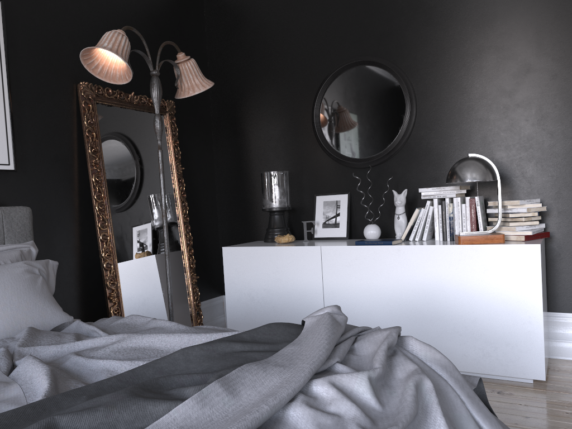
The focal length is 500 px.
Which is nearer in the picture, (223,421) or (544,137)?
(223,421)

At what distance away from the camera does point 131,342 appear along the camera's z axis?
74.7 inches

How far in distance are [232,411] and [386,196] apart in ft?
10.1

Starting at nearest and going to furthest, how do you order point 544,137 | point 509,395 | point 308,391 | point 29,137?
point 308,391
point 509,395
point 29,137
point 544,137

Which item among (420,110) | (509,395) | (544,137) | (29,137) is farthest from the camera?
(420,110)

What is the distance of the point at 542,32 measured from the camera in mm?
3482

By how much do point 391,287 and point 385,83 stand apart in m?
1.69

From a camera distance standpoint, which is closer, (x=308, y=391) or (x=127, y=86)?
(x=308, y=391)

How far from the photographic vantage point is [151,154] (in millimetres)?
4150

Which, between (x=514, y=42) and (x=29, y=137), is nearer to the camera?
(x=29, y=137)

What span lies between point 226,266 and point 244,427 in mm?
3045

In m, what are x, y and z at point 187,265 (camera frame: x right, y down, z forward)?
(-0.86, 0.36, 4.34)

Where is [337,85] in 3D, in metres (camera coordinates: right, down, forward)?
(0.44, -1.19, 4.24)

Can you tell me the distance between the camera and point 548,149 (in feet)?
11.5

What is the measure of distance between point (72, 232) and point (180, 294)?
109cm

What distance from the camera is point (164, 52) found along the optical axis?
174 inches

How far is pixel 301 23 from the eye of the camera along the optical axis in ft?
14.4

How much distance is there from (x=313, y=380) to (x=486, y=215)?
2.76m

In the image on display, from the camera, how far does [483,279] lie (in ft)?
10.4

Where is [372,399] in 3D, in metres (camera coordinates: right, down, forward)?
(0.25, 0.50, 1.43)

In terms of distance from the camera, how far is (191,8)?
4.76 meters

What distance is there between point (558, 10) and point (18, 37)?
12.0 feet

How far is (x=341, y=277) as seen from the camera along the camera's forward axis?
3657mm
